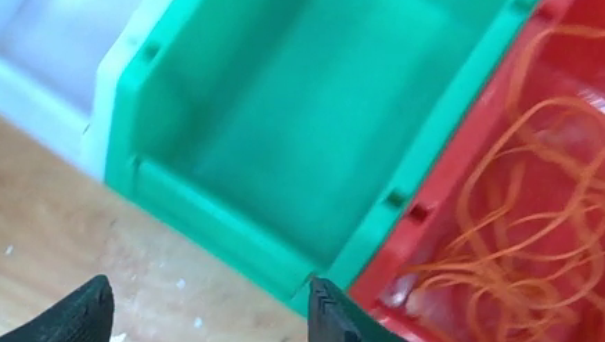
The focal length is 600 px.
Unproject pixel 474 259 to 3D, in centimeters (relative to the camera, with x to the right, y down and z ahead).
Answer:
(8.0, 4.2, 28.9)

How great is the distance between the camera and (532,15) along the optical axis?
238mm

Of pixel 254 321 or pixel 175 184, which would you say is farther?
pixel 254 321

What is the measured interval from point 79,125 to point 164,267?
83mm

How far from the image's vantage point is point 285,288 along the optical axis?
260mm

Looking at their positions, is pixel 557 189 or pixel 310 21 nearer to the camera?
pixel 557 189

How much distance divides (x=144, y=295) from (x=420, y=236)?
0.487ft

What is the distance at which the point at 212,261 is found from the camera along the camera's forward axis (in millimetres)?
298

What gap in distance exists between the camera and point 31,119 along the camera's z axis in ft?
0.91

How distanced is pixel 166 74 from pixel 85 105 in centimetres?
8.9

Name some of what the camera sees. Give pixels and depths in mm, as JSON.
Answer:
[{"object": "green bin", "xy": [346, 40], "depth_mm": 320}]

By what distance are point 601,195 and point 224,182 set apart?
18.2 cm

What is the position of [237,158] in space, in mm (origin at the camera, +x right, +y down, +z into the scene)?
(-34, -6, 307)

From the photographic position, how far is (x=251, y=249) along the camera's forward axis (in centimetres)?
25.7

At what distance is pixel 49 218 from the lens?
30.3 centimetres

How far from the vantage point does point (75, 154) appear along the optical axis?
274mm

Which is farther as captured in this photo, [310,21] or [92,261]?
[310,21]

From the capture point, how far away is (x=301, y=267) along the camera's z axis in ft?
0.83
